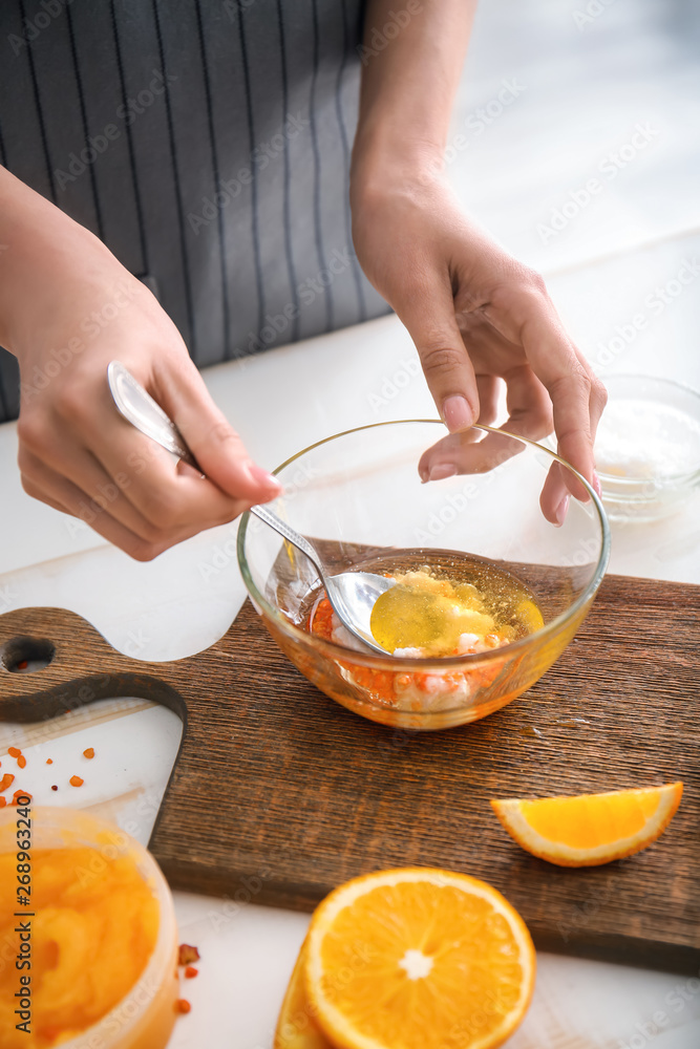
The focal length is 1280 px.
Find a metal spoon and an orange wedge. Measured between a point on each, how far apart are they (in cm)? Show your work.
Metal spoon: at (336, 585), depth ≈ 51.3 cm
Orange wedge: at (590, 822), depth ≈ 43.6 cm
Offset in the image plane ≈ 11.7 cm
Depth offset = 51.3 - 43.6 = 7.7 cm
Total distance = √(offset in the image plane² + depth offset²) = √(11.7² + 7.7²) = 14.0 cm
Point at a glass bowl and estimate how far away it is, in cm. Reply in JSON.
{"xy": [415, 533], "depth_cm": 55.7}
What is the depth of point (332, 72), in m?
0.64
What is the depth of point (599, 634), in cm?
51.6
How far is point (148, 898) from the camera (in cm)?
40.7
